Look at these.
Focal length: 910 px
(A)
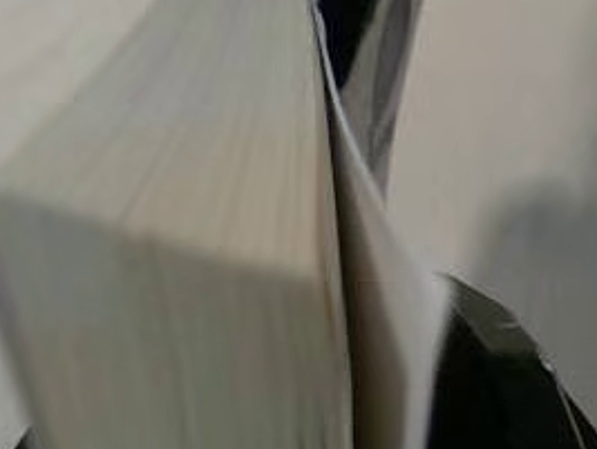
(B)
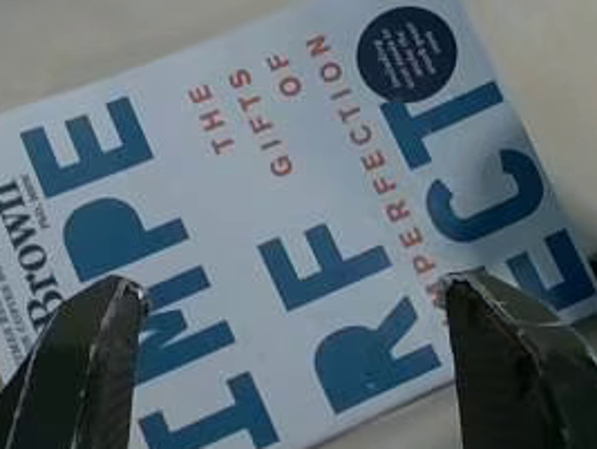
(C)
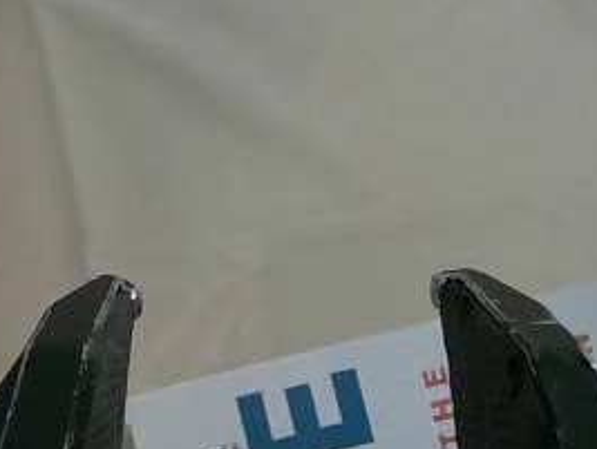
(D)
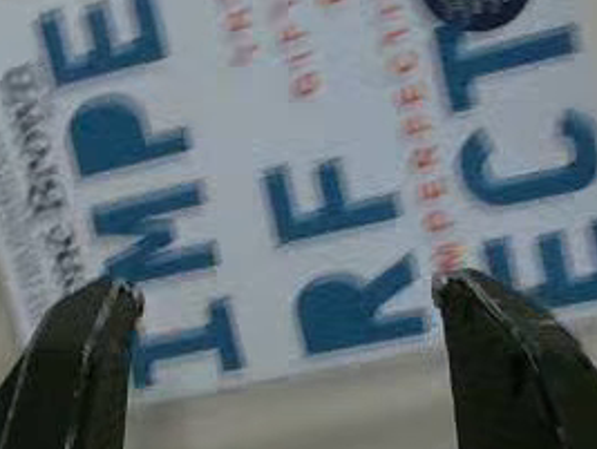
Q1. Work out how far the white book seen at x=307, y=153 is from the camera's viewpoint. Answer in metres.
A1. 0.295 m

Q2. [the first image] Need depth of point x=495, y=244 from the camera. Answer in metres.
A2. 0.308 m

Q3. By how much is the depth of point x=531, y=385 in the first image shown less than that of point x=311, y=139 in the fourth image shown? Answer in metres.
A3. 0.216 m

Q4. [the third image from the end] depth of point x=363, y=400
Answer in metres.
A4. 0.312 m

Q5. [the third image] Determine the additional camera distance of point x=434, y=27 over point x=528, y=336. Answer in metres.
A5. 0.359 m

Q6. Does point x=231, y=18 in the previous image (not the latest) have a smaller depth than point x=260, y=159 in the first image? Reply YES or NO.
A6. NO

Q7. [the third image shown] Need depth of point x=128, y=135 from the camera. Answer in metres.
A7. 0.432 m

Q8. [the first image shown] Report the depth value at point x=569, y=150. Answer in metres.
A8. 0.300 m

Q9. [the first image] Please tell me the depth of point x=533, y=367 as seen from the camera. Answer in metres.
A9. 0.080 m

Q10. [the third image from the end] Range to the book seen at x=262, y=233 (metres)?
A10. 0.319 m

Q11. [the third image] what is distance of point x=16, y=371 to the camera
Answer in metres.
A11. 0.082 m

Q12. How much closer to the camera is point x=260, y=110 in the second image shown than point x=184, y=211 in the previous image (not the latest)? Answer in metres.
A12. 0.075 m

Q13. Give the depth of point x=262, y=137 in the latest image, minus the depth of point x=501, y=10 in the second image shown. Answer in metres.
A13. -0.124 m

